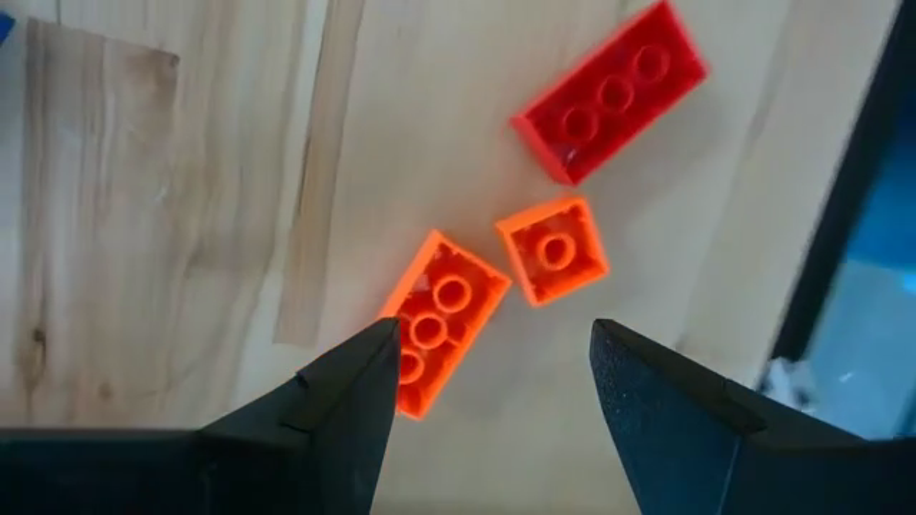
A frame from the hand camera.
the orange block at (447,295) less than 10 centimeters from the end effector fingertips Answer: Yes
